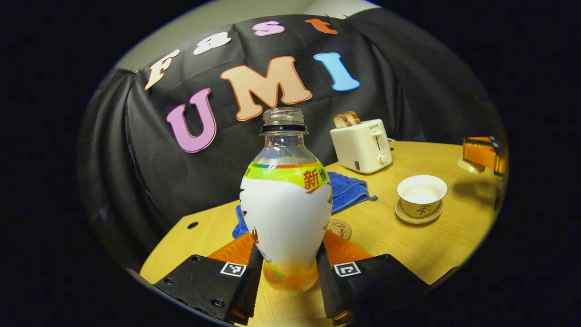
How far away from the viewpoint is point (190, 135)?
610 millimetres

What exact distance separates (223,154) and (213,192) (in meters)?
0.238

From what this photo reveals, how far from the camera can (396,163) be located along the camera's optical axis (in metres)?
0.430

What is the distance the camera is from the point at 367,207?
26.4cm

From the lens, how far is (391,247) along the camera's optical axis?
137 mm

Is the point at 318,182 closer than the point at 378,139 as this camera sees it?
Yes

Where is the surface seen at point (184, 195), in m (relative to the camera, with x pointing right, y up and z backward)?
(-0.579, -0.185, -0.618)

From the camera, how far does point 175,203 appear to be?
0.591 metres

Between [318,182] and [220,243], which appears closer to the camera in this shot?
[318,182]

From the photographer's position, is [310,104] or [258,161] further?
[310,104]

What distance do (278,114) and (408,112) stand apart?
119.3 cm

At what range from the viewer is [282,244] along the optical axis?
0.079 metres

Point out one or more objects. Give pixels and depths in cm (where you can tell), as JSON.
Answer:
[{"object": "water bottle", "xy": [286, 213]}, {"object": "coaster", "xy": [341, 228], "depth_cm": 22.3}, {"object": "open teacup", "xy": [421, 195]}, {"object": "blue towel", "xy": [347, 193], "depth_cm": 31.6}]

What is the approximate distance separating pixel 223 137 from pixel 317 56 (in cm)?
76.4

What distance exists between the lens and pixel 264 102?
2.054 feet

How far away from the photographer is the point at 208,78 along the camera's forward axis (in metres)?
0.553

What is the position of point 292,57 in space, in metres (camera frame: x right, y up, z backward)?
(0.009, 0.683, -0.598)

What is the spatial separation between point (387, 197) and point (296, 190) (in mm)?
292
